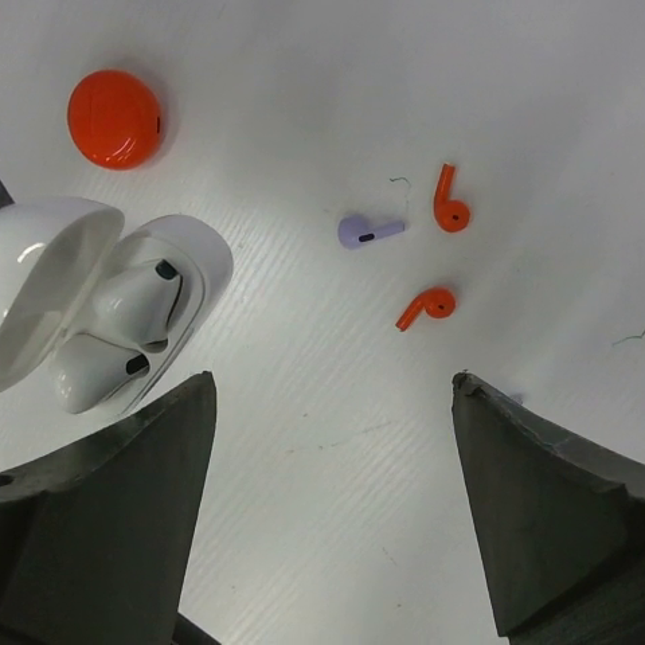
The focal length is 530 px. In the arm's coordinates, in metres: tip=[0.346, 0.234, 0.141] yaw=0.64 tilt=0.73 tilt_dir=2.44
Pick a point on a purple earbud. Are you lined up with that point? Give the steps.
Purple earbud: pixel (367, 231)
Where the gripper would land if lowered vertically: (384, 312)
Error right in the image ≈ -0.008 m
Error up in the image ≈ 0.041 m
Image right, in the arm's axes = (cos(yaw), sin(yaw)) = (cos(0.64), sin(0.64)) = (0.802, 0.597)
Image up, in the arm's axes = (-sin(yaw), cos(yaw)) = (-0.597, 0.802)
Move = error right × image right + error up × image up = -0.008 × (0.802, 0.597) + 0.041 × (-0.597, 0.802) = (-0.031, 0.028) m
Target = tip + move = (0.346, 0.234) + (-0.031, 0.028) = (0.315, 0.262) m
Distance to move = √((-0.031)² + 0.028²) = 0.042 m
Lined up (within 0.02 m)? 0.042 ≥ 0.02, so no
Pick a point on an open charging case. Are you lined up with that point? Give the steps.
Open charging case: pixel (38, 269)
Where the gripper would land if lowered vertically: (384, 312)
Error right in the image ≈ -0.033 m
Error up in the image ≈ 0.037 m
Image right, in the arm's axes = (cos(yaw), sin(yaw)) = (cos(0.64), sin(0.64)) = (0.802, 0.597)
Image up, in the arm's axes = (-sin(yaw), cos(yaw)) = (-0.597, 0.802)
Move = error right × image right + error up × image up = -0.033 × (0.802, 0.597) + 0.037 × (-0.597, 0.802) = (-0.049, 0.010) m
Target = tip + move = (0.346, 0.234) + (-0.049, 0.010) = (0.297, 0.244) m
Distance to move = √((-0.049)² + 0.010²) = 0.050 m
Lined up (within 0.02 m)? 0.050 ≥ 0.02, so no
